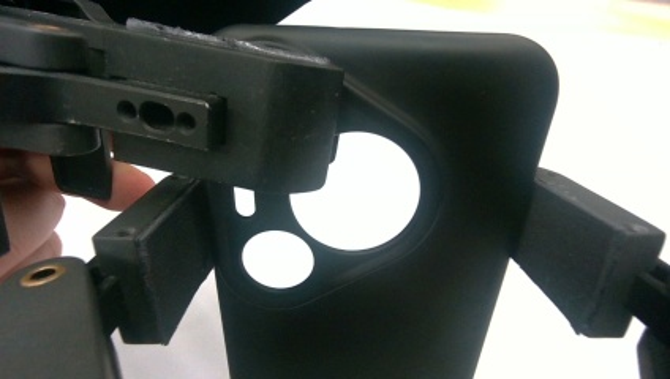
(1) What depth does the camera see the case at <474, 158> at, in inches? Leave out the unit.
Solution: 3.1
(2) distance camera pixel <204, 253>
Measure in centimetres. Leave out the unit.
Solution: 8.7
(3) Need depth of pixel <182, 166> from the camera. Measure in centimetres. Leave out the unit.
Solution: 6.0
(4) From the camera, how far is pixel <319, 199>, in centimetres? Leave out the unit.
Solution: 26.9
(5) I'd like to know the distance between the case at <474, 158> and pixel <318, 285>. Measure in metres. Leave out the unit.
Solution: 0.051
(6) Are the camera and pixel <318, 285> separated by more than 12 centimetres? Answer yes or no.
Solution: No
